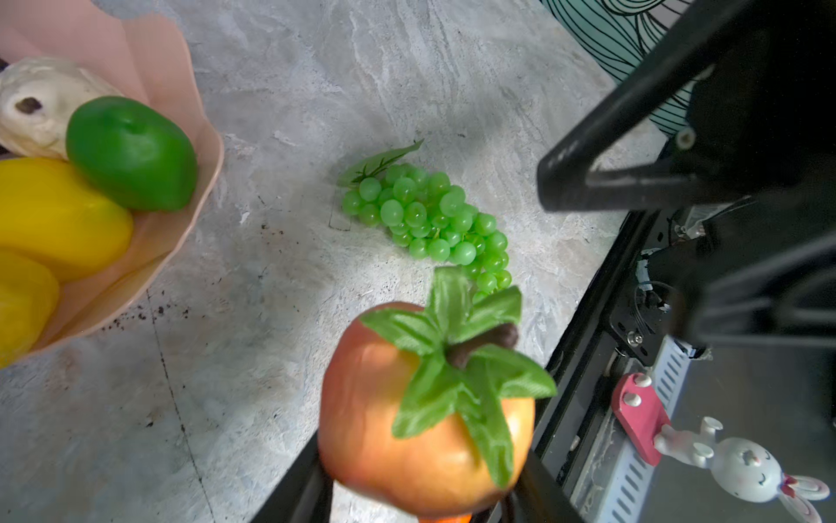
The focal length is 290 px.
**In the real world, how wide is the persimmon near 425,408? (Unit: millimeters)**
49 mm.

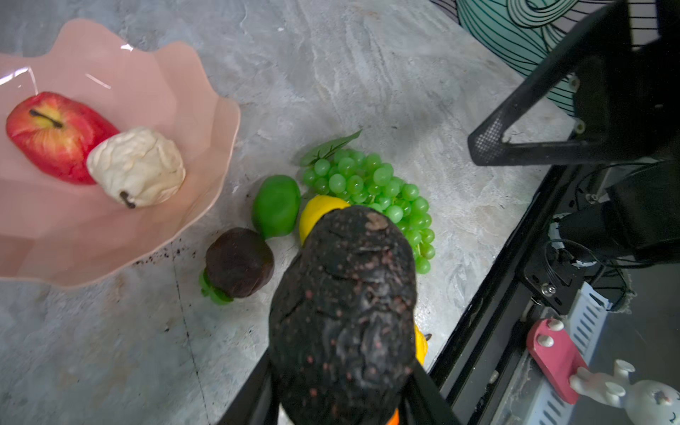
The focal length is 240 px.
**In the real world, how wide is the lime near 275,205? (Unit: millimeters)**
45 mm.

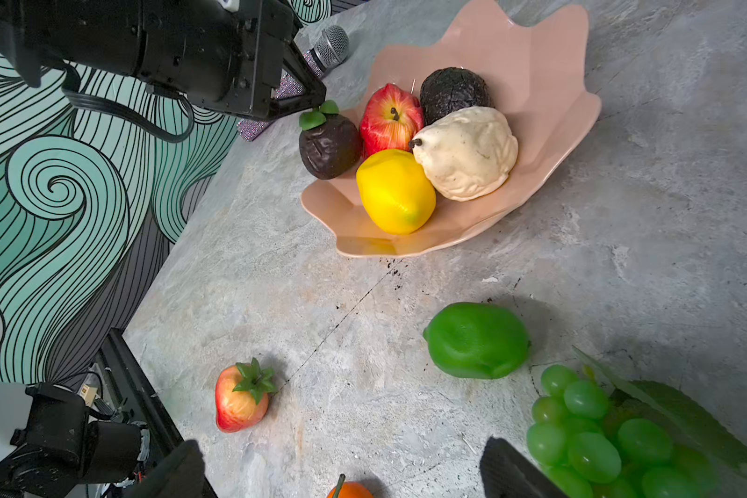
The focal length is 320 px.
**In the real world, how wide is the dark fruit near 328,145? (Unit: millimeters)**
60 mm.

